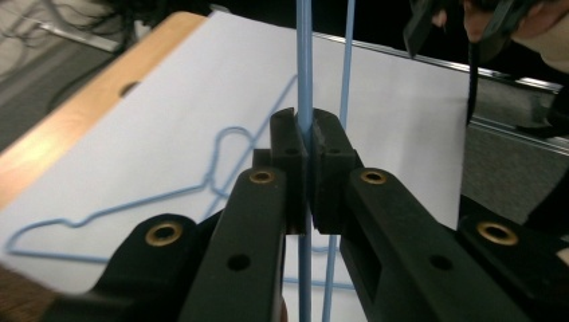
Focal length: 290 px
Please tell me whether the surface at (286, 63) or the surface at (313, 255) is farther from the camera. The surface at (286, 63).
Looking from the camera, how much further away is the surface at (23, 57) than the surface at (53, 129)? Approximately 116.8 centimeters.
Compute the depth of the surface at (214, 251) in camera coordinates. Approximately 5.6 centimeters.
